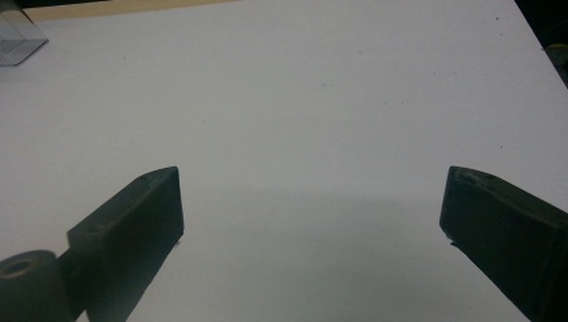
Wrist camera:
> Pick the nearer of point 331,176 and point 261,16.
Point 331,176 is closer to the camera.
> What's the range from the camera to point 381,273 in centimetres?
That's 14.9cm.
> 11cm: is point 284,163 farther than that from the camera?
yes
> Which is nearer to the camera, would you say: point 209,154 or point 252,303?
Pretty sure it's point 252,303.
> Is point 111,238 in excess of 4.6cm from the lens?
yes
> How far are point 111,238 and point 331,176 from each other in centimetres?
It comes to 14.4cm.
> What's the as-the-crow-flies distance from point 209,154 to point 284,163 in centimetres?
approx 5.9cm
